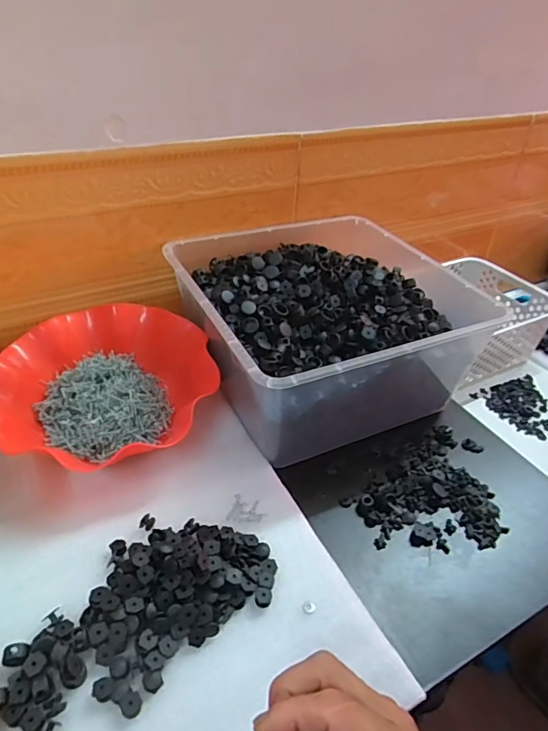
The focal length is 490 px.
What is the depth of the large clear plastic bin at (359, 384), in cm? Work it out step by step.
Edge pixels: (230, 406), (504, 308)
Physical size ≈ 35.6 cm
Size in pixels = √((504 − 230)² + (406 − 308)²) = 291 px
Depth = focal length × physical size / size in pixels = 490 × 35.6 / 291 = 59.9 cm
